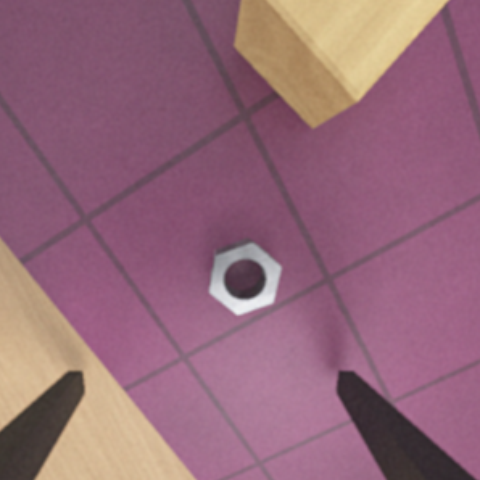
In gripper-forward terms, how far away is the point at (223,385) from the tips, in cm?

Close to 0.6 cm.

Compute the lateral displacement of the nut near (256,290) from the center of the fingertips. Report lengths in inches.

Maybe 0.6 in right.

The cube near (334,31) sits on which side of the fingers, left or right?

Right.

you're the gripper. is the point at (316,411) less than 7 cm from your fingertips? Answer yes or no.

yes

